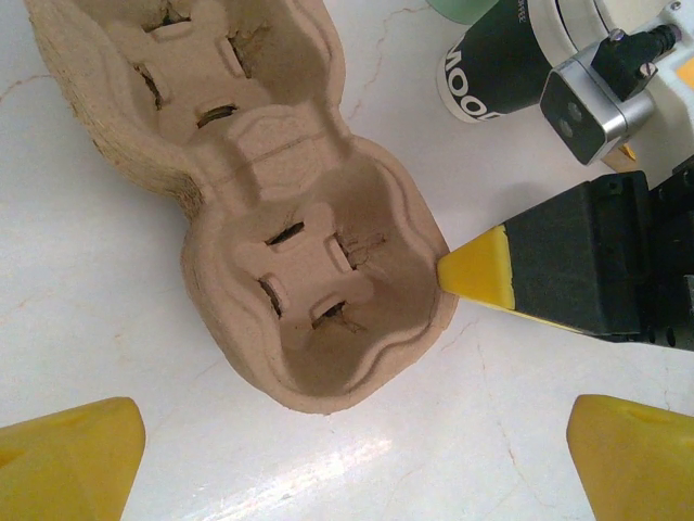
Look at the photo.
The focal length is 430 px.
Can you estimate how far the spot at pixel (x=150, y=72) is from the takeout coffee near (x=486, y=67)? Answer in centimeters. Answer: 21.0
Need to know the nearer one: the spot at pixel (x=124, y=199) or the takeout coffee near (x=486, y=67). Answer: spot at pixel (x=124, y=199)
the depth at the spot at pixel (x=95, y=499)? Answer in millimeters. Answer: 79
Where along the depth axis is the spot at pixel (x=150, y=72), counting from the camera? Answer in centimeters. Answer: 17.8
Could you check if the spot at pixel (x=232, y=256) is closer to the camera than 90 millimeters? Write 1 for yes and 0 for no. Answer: 0
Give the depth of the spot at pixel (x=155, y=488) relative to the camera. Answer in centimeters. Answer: 21.2
